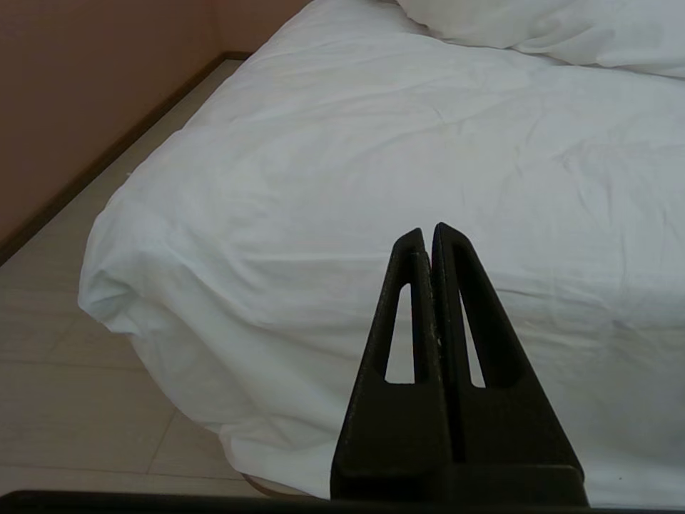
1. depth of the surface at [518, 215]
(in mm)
344 mm
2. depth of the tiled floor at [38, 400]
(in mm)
894 mm
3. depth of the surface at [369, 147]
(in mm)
407 mm
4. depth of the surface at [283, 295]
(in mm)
358 mm
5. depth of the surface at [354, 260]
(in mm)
344 mm
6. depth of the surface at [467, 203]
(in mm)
354 mm
